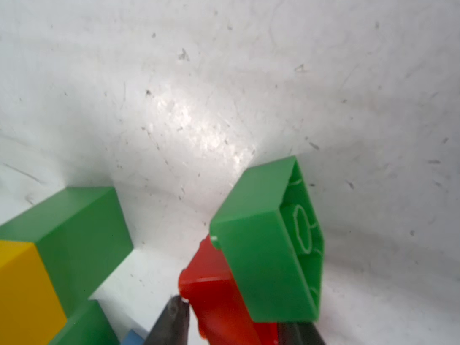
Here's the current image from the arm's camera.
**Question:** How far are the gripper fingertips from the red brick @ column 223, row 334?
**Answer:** 1.0 centimeters

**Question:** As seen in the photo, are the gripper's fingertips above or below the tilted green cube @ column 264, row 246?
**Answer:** Below

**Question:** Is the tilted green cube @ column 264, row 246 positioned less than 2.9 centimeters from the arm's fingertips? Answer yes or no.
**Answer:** No

